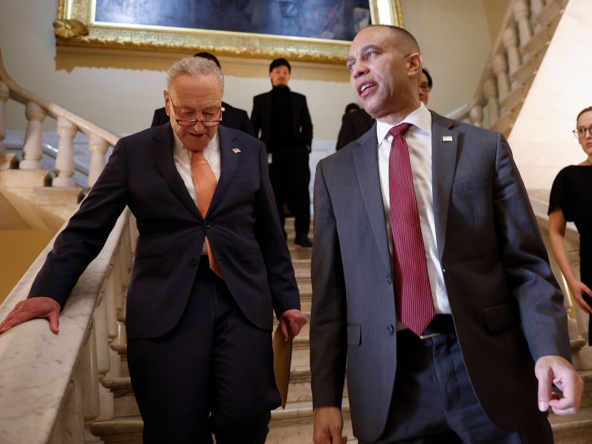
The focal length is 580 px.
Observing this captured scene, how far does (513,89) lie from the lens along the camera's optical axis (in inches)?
204

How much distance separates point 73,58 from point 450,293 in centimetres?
626

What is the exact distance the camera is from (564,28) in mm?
4624

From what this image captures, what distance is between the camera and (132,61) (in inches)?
264

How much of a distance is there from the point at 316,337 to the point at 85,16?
616 centimetres

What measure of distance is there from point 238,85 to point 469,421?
6121 mm

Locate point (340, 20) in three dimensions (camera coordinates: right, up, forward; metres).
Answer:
(0.57, 2.59, 7.47)

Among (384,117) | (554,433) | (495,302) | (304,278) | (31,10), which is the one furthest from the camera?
(31,10)

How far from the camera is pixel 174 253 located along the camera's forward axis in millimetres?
1726

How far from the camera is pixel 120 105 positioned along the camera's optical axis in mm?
6528

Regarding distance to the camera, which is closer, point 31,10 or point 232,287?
point 232,287

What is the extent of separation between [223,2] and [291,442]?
5.86m

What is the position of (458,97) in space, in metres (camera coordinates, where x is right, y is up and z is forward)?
(2.09, 1.60, 7.47)

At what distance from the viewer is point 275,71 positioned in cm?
449

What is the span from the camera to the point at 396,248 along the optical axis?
4.70 ft

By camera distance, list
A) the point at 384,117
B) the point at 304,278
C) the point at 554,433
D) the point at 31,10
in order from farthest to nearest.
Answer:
the point at 31,10 → the point at 304,278 → the point at 554,433 → the point at 384,117

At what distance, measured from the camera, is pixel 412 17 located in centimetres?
767

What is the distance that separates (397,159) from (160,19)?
239 inches

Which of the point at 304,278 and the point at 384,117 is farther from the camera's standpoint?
the point at 304,278

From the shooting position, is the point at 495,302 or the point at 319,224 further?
the point at 319,224

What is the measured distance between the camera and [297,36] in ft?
23.7

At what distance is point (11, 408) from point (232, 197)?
96 cm

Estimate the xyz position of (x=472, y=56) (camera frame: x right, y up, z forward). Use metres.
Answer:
(2.35, 2.20, 7.70)
